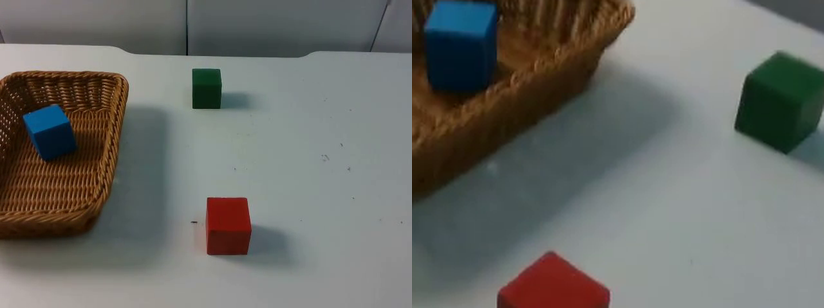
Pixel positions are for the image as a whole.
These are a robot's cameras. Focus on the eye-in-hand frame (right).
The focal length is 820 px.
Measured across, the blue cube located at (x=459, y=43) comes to 5.8 cm.
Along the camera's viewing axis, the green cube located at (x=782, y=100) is 62.9 cm out.
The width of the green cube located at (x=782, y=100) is 6.9 cm.
